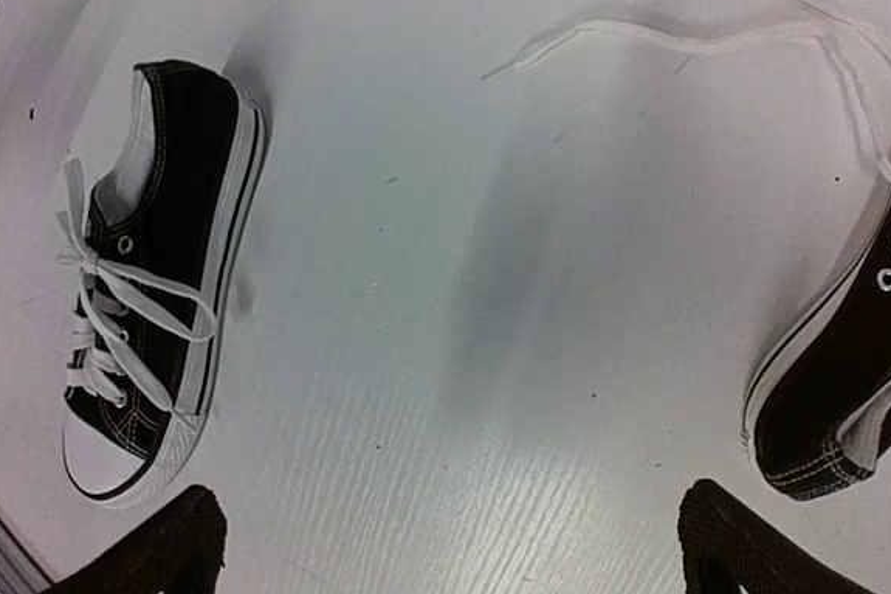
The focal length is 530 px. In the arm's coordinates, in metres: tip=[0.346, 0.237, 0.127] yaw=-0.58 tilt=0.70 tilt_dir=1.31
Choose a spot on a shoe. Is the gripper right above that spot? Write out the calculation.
Shoe: pixel (155, 247)
Where the gripper would land: (535, 425)
Error right in the picture ≈ -0.178 m
Error up in the picture ≈ 0.080 m
Picture right, in the arm's axes = (cos(yaw), sin(yaw)) = (cos(-0.58), sin(-0.58)) = (0.836, -0.548)
Picture up, in the arm's axes = (-sin(yaw), cos(yaw)) = (0.548, 0.836)
Move = error right * picture right + error up * picture up = -0.178 * (0.836, -0.548) + 0.080 * (0.548, 0.836) = (-0.105, 0.164) m
Goal = tip + move = (0.346, 0.237) + (-0.105, 0.164) = (0.241, 0.401) m
Distance to move = sqrt((-0.105)^2 + 0.164^2) = 0.195 m
Lined up (within 0.02 m)? 0.195 >= 0.02, so no
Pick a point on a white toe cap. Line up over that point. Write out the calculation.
White toe cap: pixel (99, 466)
Where the gripper would land: (535, 425)
Error right in the picture ≈ -0.241 m
Error up in the picture ≈ -0.042 m
Picture right, in the arm's axes = (cos(yaw), sin(yaw)) = (cos(-0.58), sin(-0.58)) = (0.836, -0.548)
Picture up, in the arm's axes = (-sin(yaw), cos(yaw)) = (0.548, 0.836)
Move = error right * picture right + error up * picture up = -0.241 * (0.836, -0.548) + (-0.042) * (0.548, 0.836) = (-0.224, 0.097) m
Goal = tip + move = (0.346, 0.237) + (-0.224, 0.097) = (0.122, 0.334) m
Distance to move = sqrt((-0.224)^2 + 0.097^2) = 0.244 m
Lined up before moving (within 0.02 m)? 0.244 >= 0.02, so no
